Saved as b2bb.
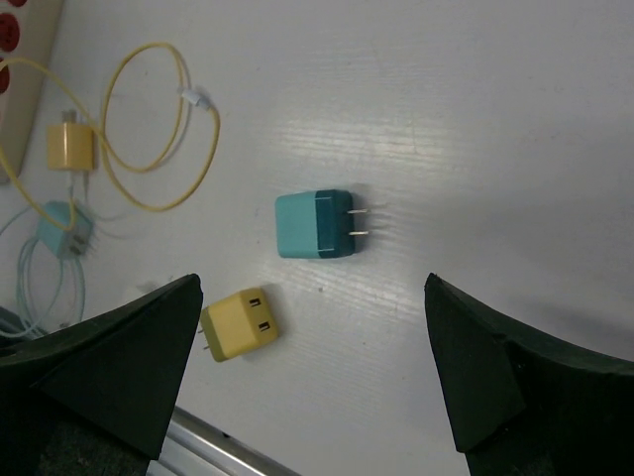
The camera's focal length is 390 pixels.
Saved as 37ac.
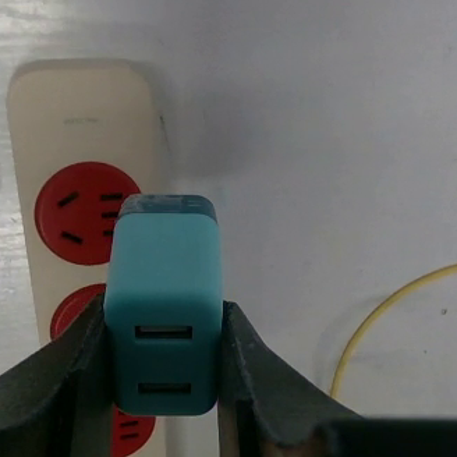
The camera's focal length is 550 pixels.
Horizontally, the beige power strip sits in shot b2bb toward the left.
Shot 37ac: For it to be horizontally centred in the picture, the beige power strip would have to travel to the right.
